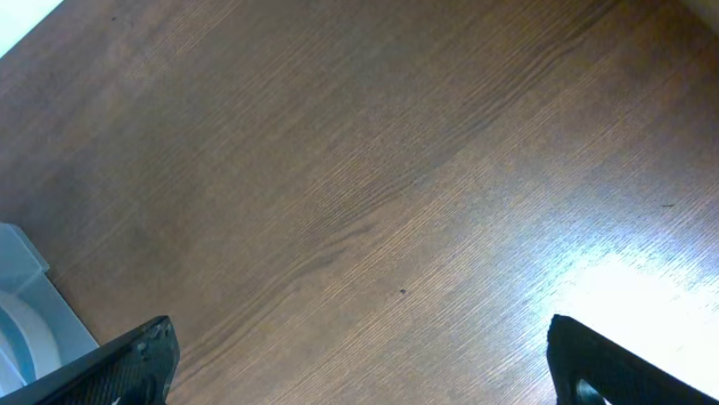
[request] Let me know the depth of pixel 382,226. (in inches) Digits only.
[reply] 14.6
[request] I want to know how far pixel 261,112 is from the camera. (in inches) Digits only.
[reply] 15.2
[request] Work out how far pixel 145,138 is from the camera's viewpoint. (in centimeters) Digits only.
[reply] 39.5
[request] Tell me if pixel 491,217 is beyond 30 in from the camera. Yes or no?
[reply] No
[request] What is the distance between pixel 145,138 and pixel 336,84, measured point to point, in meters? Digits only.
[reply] 0.216
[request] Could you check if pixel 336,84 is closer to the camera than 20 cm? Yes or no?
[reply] No
